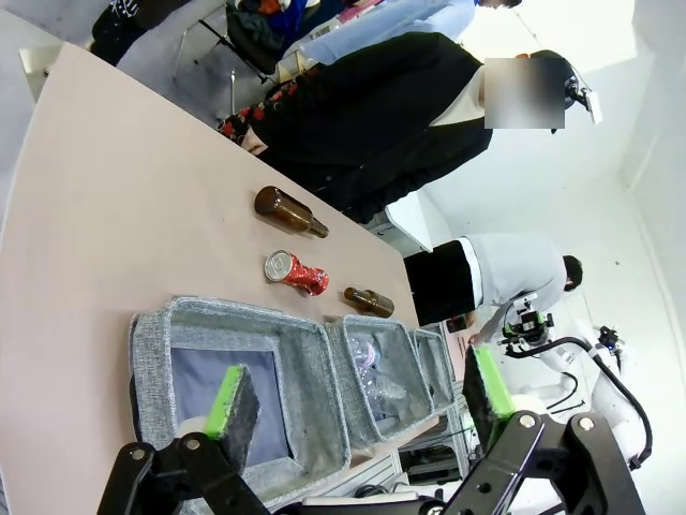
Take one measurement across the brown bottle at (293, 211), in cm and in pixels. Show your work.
Real span ~ 5.0 cm
Opposite edges: (286, 226), (298, 201)
Apparent span = sqrt((298 - 286)**2 + (226 - 201)**2) = 28 px
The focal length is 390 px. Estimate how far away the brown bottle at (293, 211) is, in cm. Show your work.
Depth = focal length * real span / apparent span = 390 * 5.0 / 28 = 69.6 cm
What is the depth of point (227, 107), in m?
2.120
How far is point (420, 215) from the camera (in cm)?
190.1
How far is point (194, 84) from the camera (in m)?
1.882
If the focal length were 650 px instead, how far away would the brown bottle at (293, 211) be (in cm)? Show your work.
Depth = focal length * real span / apparent span = 650 * 5.0 / 28 = 116.1 cm
